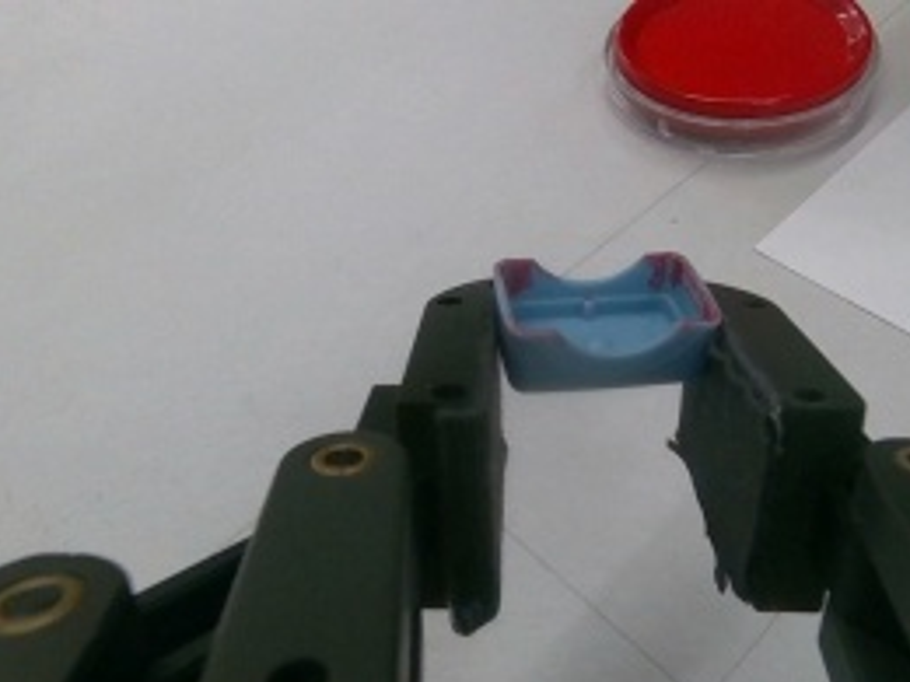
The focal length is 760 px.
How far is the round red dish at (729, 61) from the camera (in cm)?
21.8
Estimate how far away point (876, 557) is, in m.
0.07
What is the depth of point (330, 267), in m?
0.20
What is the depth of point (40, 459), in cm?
17.5
